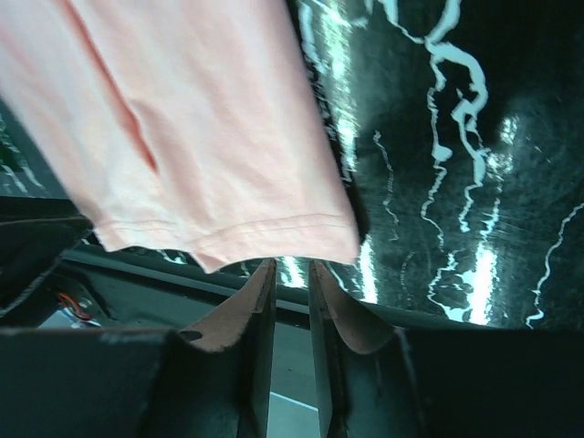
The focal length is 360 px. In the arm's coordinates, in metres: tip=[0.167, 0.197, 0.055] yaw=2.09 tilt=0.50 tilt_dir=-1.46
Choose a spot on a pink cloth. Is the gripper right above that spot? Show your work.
Pink cloth: pixel (169, 111)
Going straight down, the gripper lands at: (332, 209)
Gap right in the picture ~ -0.098 m
Gap up in the picture ~ 0.033 m
Picture right, in the arm's axes = (cos(yaw), sin(yaw)) = (cos(2.09), sin(2.09)) = (-0.496, 0.868)
Picture up, in the arm's axes = (-sin(yaw), cos(yaw)) = (-0.868, -0.496)
Move = gap right * picture right + gap up * picture up = -0.098 * (-0.496, 0.868) + 0.033 * (-0.868, -0.496) = (0.020, -0.101) m
Target = tip + move = (0.167, 0.197) + (0.020, -0.101) = (0.187, 0.096) m
Length of the move = sqrt(0.020**2 + (-0.101)**2) = 0.103 m
Lined up (within 0.02 m)? 0.103 >= 0.02, so no
